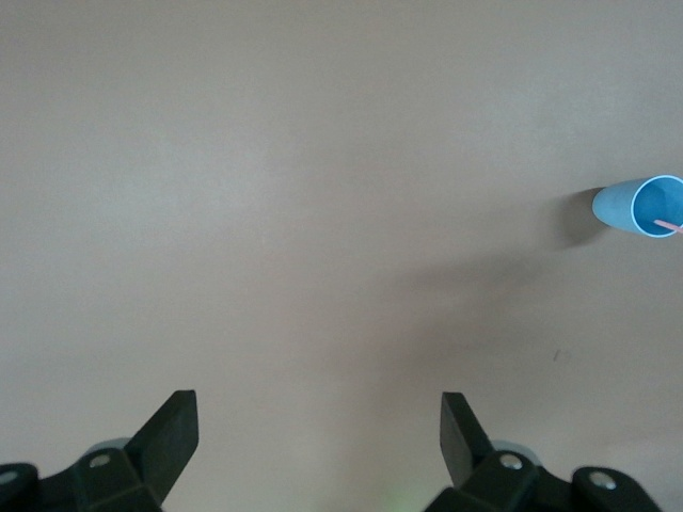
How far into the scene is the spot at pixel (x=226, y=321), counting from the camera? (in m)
0.638 m

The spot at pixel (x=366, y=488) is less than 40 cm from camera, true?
no

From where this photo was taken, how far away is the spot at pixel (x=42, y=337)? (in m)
0.641 m

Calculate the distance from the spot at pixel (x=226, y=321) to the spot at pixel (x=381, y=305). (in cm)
24.0 cm

